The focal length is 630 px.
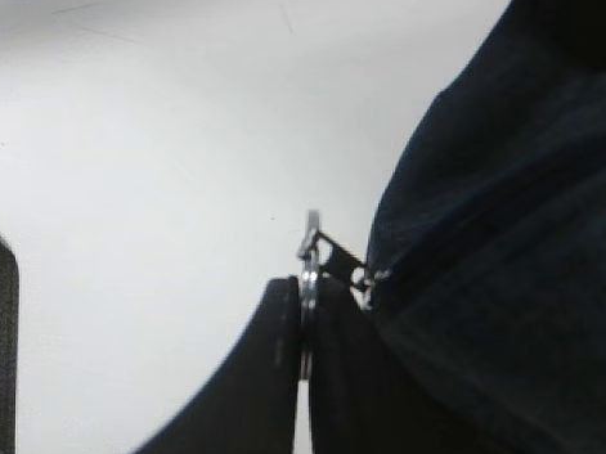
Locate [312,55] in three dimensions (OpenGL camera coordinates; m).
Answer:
(0.005, 0.103, -0.375)

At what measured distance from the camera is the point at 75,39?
0.413 meters

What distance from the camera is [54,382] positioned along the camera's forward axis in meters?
0.252

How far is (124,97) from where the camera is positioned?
0.368m

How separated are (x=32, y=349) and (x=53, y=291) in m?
0.028

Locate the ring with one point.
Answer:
[309, 256]

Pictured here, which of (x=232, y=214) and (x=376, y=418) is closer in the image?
(x=376, y=418)

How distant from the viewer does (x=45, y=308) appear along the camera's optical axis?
0.902 feet

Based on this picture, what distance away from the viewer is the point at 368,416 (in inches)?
2.95

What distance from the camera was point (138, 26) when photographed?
414 mm

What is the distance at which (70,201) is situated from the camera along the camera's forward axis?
0.315m

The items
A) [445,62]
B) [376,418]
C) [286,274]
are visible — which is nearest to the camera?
[376,418]

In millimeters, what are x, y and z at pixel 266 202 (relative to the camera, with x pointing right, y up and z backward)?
(-17, 12, -304)

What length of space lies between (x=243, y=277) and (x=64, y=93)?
0.598ft

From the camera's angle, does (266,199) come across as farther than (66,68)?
No

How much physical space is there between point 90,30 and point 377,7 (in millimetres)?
191

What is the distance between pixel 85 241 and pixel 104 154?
0.194ft

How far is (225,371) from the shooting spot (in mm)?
86
